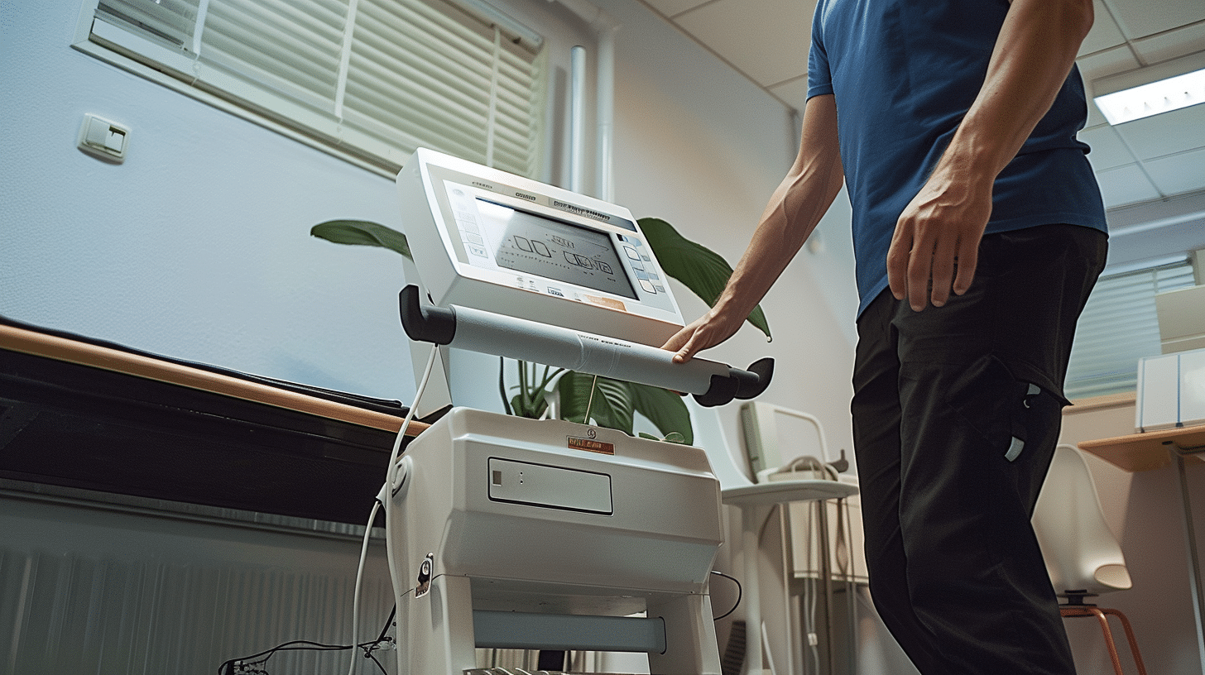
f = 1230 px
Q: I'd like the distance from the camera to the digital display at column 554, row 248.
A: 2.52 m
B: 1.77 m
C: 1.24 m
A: B
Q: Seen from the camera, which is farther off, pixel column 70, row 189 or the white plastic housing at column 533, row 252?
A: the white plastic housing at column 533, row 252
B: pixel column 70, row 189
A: B
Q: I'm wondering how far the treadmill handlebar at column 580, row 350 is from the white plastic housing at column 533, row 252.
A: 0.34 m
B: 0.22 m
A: B
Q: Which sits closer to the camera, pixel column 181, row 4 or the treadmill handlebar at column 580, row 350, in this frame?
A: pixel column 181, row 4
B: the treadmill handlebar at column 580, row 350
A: B
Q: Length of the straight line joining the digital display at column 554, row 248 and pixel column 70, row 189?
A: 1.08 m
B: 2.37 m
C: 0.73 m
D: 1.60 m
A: A
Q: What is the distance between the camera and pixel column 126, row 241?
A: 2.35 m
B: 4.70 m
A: A
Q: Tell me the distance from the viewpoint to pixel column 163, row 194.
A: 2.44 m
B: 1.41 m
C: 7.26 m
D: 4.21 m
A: A
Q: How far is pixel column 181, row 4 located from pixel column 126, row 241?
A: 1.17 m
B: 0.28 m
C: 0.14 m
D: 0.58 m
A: D
